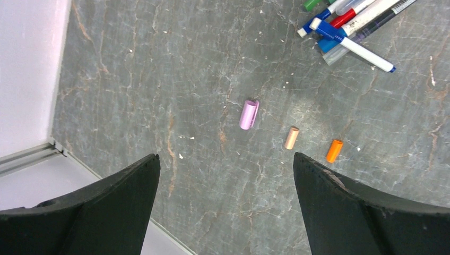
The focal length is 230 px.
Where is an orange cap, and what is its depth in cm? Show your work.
Position in the image: (336, 145)
Edge pixels: (329, 162), (338, 140)
Apparent size = √((338 - 329)² + (162 - 140)²) = 24 px
Real size ≈ 3.2 cm
Distance = focal length × real size / apparent size = 230 × 3.2 / 24 = 30.7 cm
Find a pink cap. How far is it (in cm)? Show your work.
Position in the image: (250, 106)
Edge pixels: (244, 129), (252, 101)
Apparent size = √((252 - 244)² + (129 - 101)²) = 29 px
Real size ≈ 4.2 cm
Distance = focal length × real size / apparent size = 230 × 4.2 / 29 = 33.3 cm
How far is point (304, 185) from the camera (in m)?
0.13
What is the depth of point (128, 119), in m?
0.44
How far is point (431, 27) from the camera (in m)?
0.25
